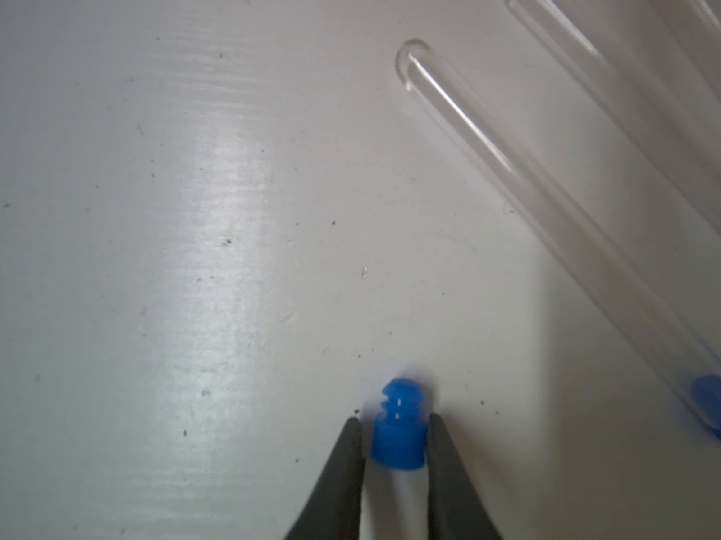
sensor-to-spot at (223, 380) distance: 4.1 inches.
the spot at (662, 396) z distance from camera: 3.7 inches.
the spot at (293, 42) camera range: 4.3 inches.
